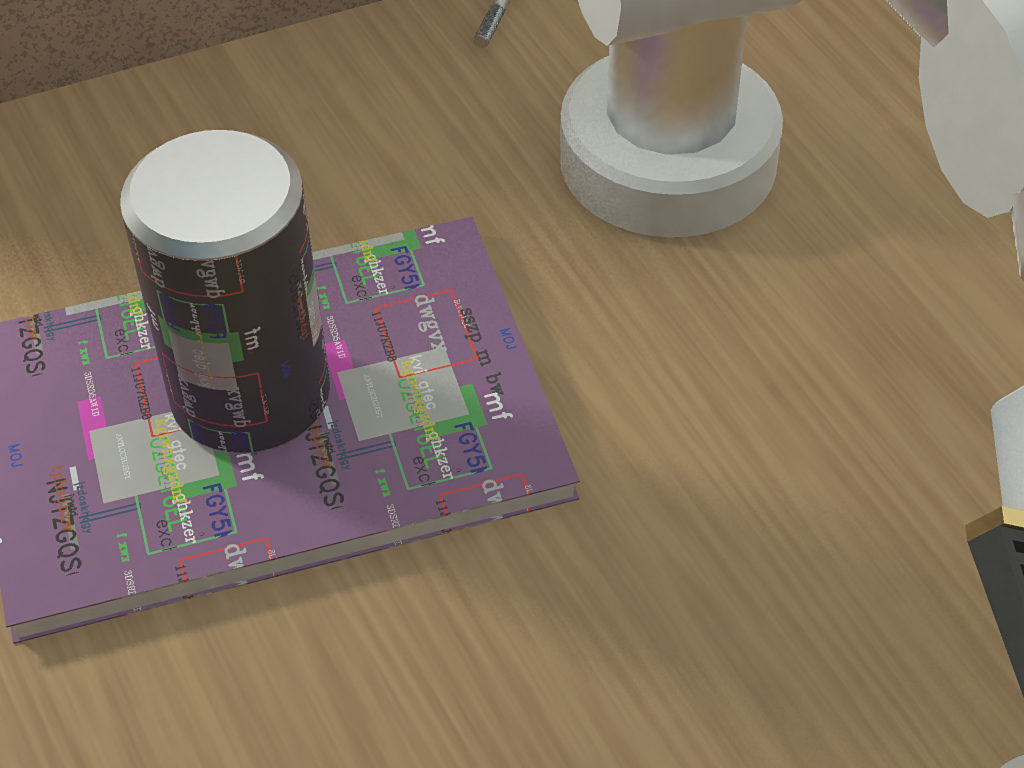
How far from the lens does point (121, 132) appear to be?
0.874m

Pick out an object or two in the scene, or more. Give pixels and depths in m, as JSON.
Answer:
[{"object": "bolt", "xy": [490, 22], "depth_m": 0.908}]

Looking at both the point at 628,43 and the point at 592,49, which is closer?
the point at 628,43

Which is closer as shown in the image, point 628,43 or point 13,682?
point 13,682

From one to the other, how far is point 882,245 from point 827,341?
0.065m

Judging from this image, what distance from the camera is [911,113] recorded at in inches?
34.51

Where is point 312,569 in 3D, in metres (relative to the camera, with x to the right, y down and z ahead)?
(-0.078, 0.073, 0.714)

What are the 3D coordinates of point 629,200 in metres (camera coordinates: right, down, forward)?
(0.052, -0.082, 0.809)

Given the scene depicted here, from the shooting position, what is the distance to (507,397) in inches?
29.59

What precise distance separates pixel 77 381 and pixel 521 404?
0.610 ft

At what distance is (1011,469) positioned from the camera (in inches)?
21.03

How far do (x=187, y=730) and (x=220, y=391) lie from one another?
128 millimetres

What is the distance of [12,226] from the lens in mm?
835

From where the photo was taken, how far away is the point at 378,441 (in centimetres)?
73.8

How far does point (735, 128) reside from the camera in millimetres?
820

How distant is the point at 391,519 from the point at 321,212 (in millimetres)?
187

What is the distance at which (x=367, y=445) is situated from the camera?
0.736 m

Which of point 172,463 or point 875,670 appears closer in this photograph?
point 875,670
